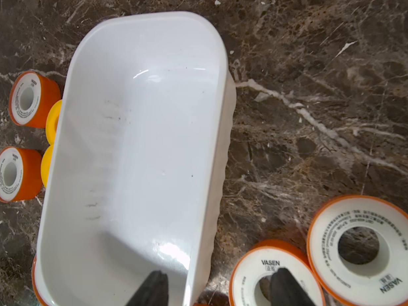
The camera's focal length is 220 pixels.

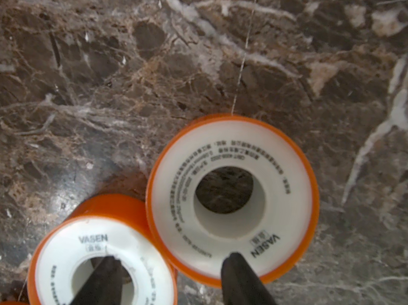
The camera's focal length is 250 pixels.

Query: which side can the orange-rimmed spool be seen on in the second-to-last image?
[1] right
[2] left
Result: [2]
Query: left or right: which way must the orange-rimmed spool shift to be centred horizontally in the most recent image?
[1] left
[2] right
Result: [1]
